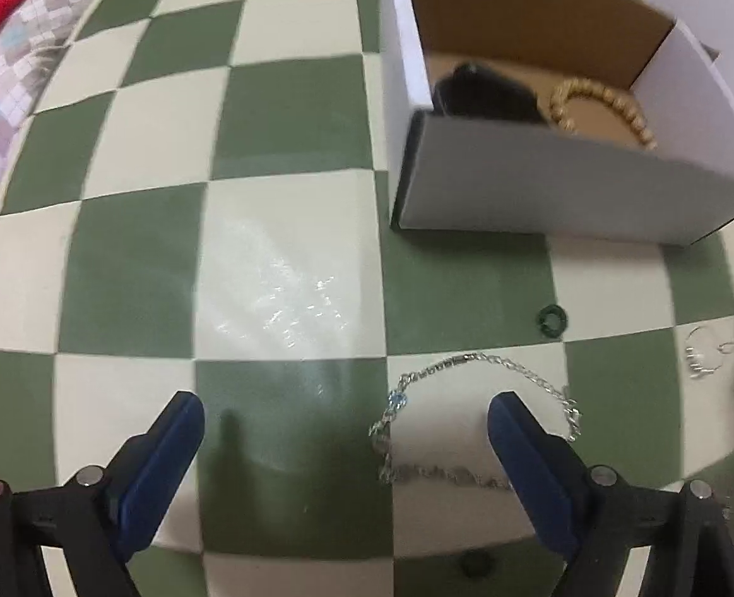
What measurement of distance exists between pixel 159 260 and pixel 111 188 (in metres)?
0.055

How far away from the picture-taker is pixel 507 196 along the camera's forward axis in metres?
0.132

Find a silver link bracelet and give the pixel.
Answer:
(474,358)

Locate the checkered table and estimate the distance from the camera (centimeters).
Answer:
(278,123), 17.1 centimeters

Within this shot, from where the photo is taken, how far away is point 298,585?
0.120 m

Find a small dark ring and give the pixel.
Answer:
(553, 320)

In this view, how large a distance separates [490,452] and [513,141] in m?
0.112

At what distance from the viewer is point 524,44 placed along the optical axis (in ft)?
0.583

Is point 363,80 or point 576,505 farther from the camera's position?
point 363,80

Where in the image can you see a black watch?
(486, 95)

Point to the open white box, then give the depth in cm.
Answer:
[562,199], 13.2 cm

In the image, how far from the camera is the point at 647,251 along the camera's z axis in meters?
0.163

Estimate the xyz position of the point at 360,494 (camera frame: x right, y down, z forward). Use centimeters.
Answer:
(-0.2, 7.3, 13.2)

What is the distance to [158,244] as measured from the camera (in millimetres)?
152

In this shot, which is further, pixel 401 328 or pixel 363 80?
pixel 363 80

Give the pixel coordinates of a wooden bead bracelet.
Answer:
(600, 107)

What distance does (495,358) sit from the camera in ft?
0.481

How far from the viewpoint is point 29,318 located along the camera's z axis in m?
0.139

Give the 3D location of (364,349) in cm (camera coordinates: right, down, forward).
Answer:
(-0.1, 1.9, 14.6)

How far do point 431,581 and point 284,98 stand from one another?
23.1 centimetres

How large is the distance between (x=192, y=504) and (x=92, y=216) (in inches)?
5.64

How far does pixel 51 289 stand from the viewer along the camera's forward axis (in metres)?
0.144

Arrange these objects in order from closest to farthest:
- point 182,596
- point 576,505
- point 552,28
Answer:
point 576,505
point 182,596
point 552,28
